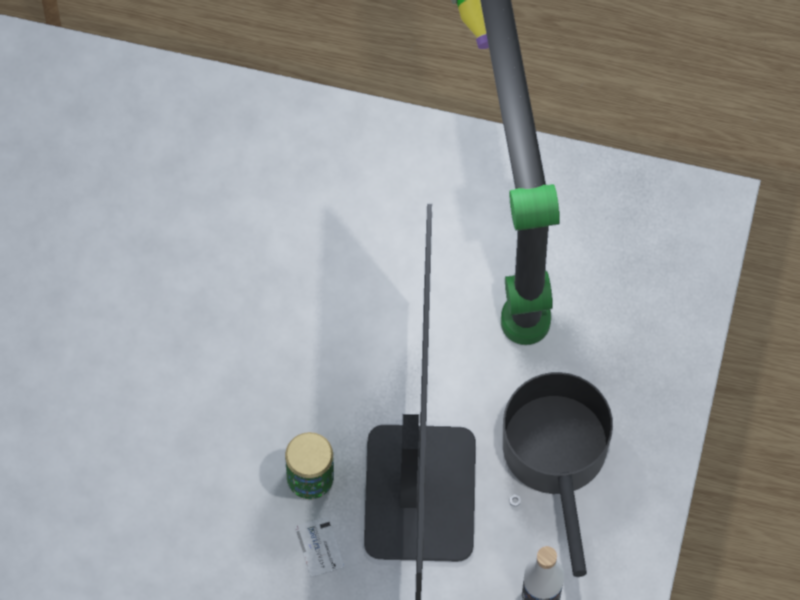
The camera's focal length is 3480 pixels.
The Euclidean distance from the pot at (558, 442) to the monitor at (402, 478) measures 0.30 m.
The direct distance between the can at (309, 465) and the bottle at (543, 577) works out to 0.41 m.
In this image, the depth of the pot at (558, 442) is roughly 5.43 m.
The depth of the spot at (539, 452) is 5.43 m.
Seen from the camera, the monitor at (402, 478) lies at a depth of 5.26 m.
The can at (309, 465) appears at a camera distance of 5.31 m.
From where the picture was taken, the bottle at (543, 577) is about 5.17 m away.
